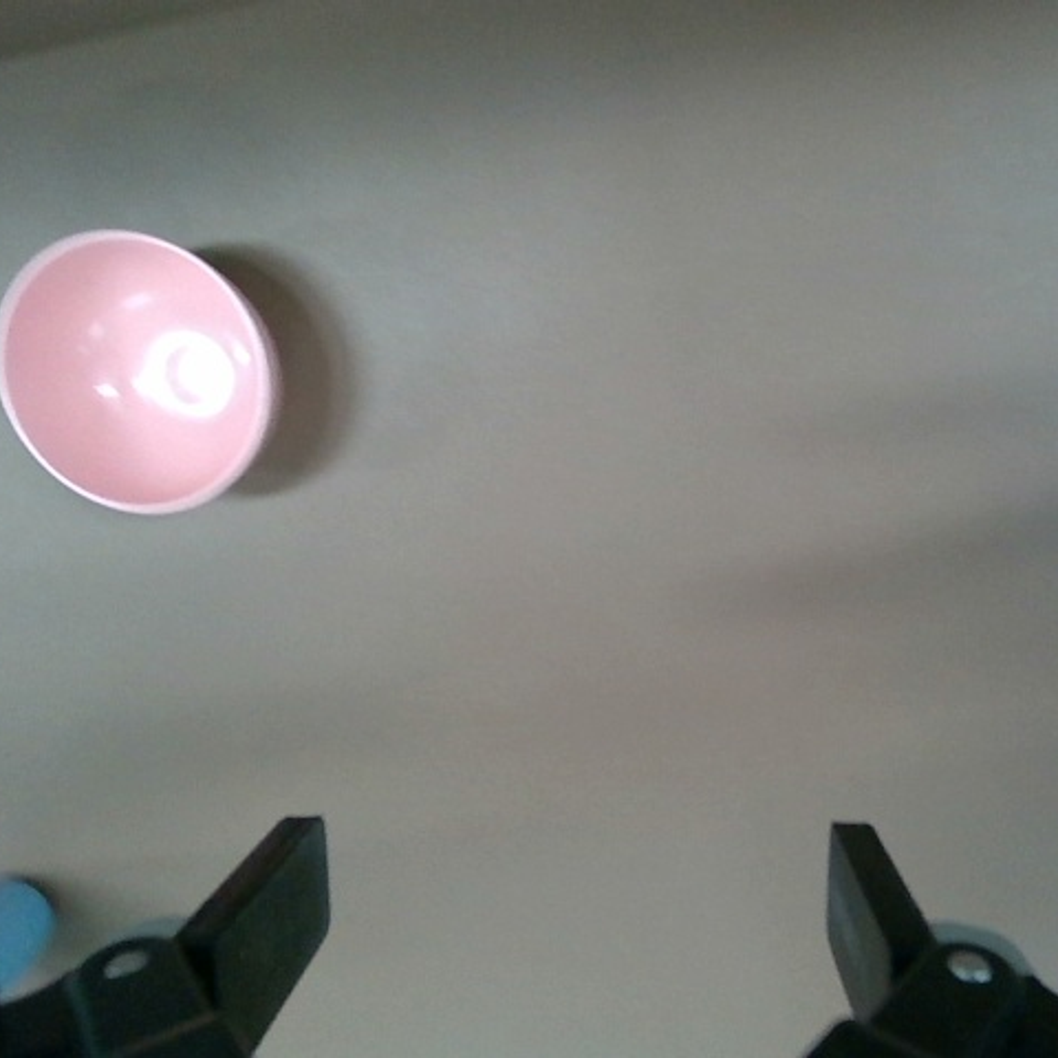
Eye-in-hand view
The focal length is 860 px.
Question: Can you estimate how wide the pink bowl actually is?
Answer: roughly 14.1 cm

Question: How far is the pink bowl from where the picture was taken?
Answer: roughly 45.2 cm

